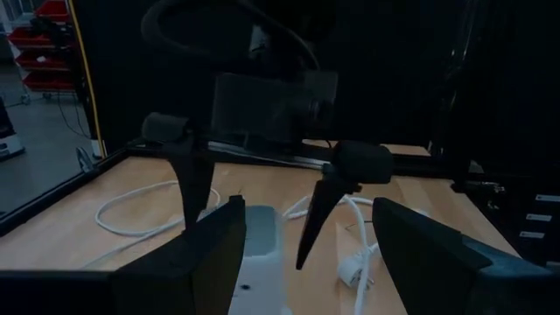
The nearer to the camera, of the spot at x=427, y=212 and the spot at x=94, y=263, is the spot at x=94, y=263.
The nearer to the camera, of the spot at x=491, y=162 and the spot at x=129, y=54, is the spot at x=491, y=162.
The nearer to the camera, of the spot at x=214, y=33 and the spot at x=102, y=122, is the spot at x=214, y=33.
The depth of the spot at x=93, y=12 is 112.5 cm.
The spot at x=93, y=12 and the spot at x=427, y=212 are 137.5 cm apart.
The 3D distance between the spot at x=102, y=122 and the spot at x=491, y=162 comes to 148.0 cm.
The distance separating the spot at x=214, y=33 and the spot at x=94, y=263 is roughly 91.0 cm.
